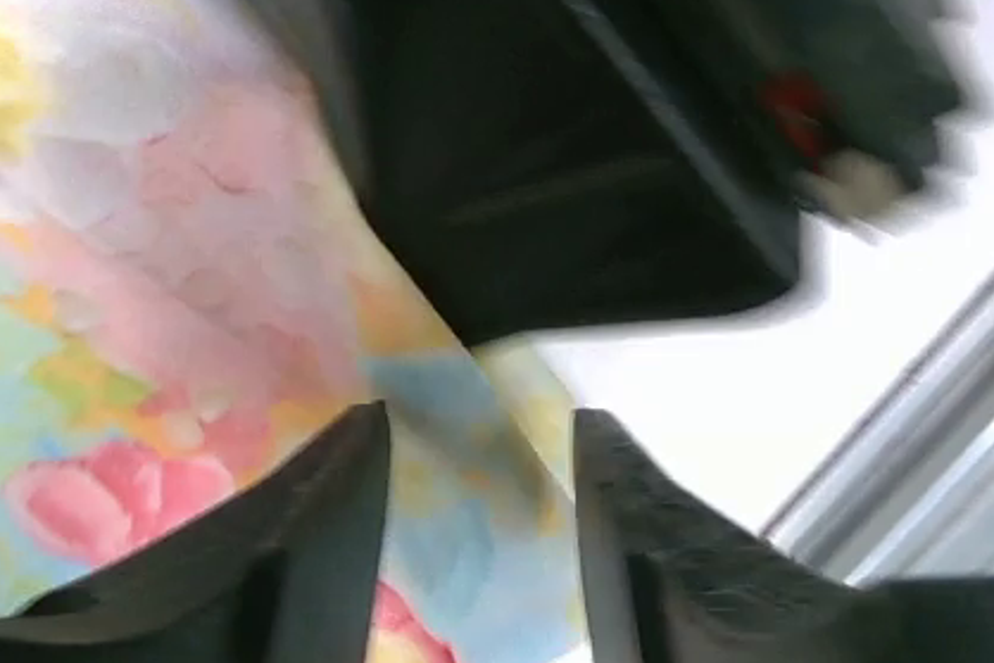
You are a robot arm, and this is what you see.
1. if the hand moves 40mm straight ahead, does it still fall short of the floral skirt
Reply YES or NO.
NO.
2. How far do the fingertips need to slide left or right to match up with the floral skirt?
Left 65mm.
